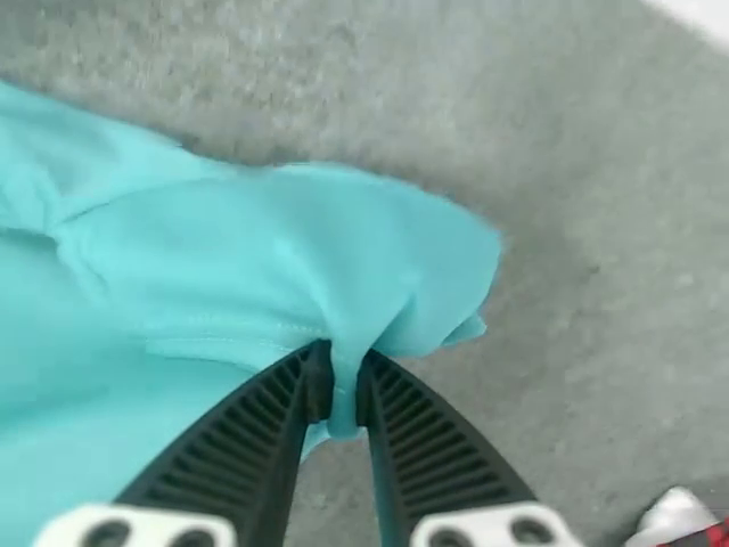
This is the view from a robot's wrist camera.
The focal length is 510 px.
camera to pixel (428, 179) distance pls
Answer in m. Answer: 0.238 m
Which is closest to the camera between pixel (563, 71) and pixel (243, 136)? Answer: Pixel (243, 136)
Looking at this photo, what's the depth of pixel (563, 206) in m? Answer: 0.254 m
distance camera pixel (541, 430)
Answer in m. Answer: 0.252 m
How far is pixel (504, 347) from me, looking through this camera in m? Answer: 0.247 m
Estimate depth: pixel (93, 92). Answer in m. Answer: 0.206 m
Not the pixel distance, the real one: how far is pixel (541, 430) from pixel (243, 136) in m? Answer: 0.196 m
